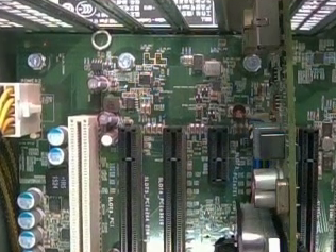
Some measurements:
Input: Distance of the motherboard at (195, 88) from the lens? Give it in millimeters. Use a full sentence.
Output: The distance between the lens and the motherboard at (195, 88) is 195 millimeters.
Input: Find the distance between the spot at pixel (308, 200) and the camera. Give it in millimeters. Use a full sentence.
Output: In this image, the depth of the spot at pixel (308, 200) is roughly 186 millimeters.
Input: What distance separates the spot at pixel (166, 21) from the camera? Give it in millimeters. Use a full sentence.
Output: The spot at pixel (166, 21) has a depth from the camera of 175 millimeters.
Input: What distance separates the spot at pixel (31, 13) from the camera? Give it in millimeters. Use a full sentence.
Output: The spot at pixel (31, 13) appears at a camera distance of 160 millimeters.
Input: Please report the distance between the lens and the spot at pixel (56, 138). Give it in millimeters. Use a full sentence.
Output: In this image, the depth of the spot at pixel (56, 138) is roughly 199 millimeters.
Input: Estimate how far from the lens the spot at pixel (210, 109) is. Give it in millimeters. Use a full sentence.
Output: The image puts the spot at pixel (210, 109) at a depth of 194 millimeters.
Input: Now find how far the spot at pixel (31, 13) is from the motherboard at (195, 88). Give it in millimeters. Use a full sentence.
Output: The straight-line distance between the motherboard at (195, 88) and the spot at pixel (31, 13) is 74 millimeters.
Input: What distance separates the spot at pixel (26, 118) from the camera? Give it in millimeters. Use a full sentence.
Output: The spot at pixel (26, 118) is at a depth of 190 millimeters.
